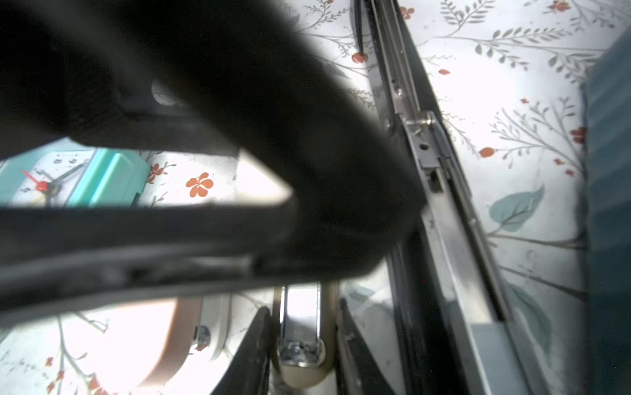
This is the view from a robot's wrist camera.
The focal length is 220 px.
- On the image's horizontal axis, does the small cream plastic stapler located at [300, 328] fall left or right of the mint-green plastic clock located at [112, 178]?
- right
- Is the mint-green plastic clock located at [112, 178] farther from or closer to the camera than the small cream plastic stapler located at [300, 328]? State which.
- farther
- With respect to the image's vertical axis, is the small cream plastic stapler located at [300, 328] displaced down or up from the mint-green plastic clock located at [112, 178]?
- down
